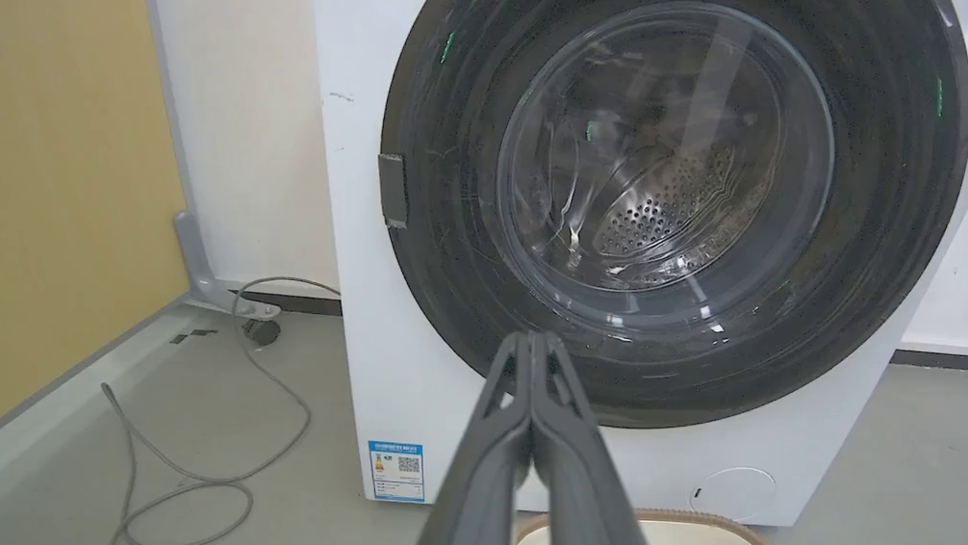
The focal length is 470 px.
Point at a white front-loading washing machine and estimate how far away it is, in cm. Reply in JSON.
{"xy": [658, 168], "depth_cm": 47.4}
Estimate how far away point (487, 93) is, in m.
0.387
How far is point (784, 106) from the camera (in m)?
0.421
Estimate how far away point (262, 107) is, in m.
0.903
